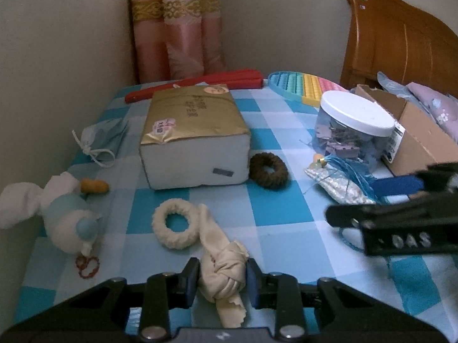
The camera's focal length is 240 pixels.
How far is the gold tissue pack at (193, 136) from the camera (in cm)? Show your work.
True size ≈ 8.9 cm
Opposite edges: (140, 140), (250, 132)
Size in the image = √((250 − 140)² + (140 − 132)²) = 110 px
Depth = focal length × true size ÷ size in the image = 240 × 8.9 ÷ 110 = 19.4 cm
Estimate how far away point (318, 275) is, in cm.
16.0
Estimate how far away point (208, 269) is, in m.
0.136
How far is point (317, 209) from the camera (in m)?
0.206
